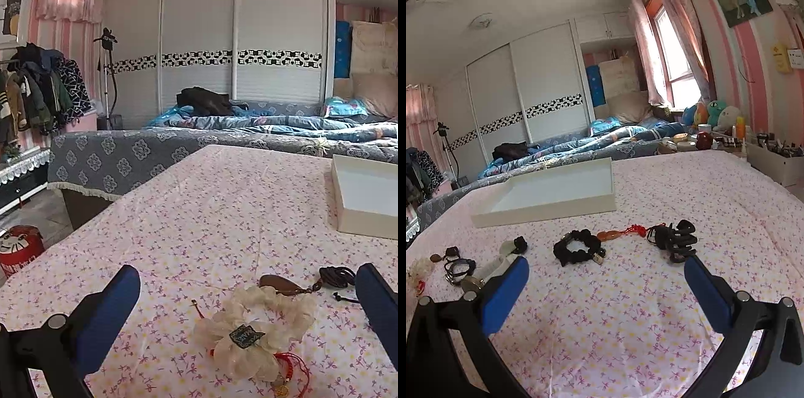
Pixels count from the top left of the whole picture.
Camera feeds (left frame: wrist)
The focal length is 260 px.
**The spot at (24,150) — depth?
[a] 1.5 m [b] 2.4 m [c] 0.9 m**
[b] 2.4 m

**what is distance of the spot at (79,177) to the camera
[a] 4.1 m [b] 1.8 m [c] 1.2 m [d] 2.7 m**
[c] 1.2 m

**Along the viewing direction, how far away is the spot at (143,123)?
[a] 4.8 m [b] 3.3 m**
[b] 3.3 m

**So which is further, the spot at (391,317) or the spot at (74,220)?
[a] the spot at (74,220) [b] the spot at (391,317)**
[a] the spot at (74,220)

**How far does the spot at (74,220) sit from the spot at (79,177)?
[a] 0.2 m [b] 0.6 m [c] 0.3 m [d] 0.1 m**
[c] 0.3 m

